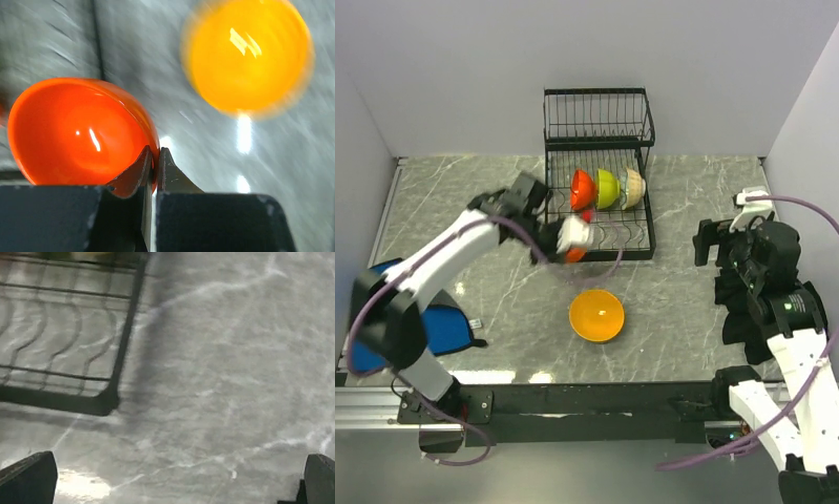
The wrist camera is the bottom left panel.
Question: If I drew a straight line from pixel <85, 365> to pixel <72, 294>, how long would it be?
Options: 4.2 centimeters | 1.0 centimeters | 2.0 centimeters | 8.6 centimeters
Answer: 8.6 centimeters

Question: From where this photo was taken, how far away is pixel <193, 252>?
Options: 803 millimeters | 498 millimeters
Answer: 498 millimeters

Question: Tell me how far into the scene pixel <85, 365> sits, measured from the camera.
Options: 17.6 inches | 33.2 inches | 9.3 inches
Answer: 17.6 inches

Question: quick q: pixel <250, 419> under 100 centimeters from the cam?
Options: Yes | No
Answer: Yes

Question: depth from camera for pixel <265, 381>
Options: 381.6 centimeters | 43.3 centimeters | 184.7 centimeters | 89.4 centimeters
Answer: 43.3 centimeters

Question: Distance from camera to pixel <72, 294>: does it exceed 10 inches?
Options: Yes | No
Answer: Yes

